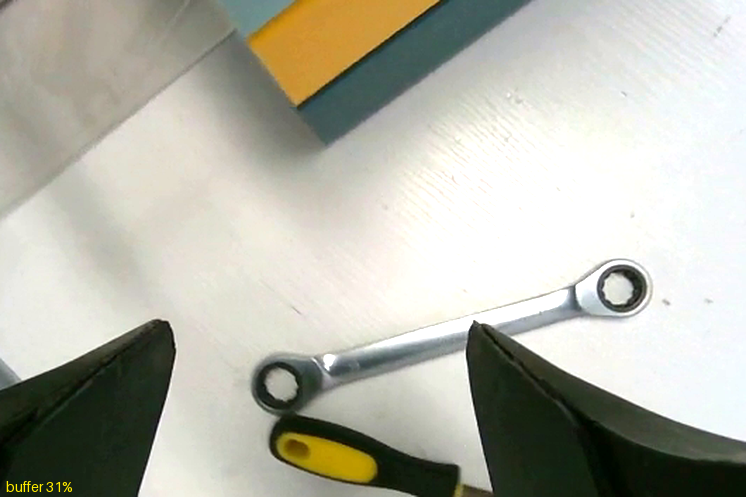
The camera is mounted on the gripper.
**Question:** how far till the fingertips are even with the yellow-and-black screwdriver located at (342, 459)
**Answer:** ~0.029m.

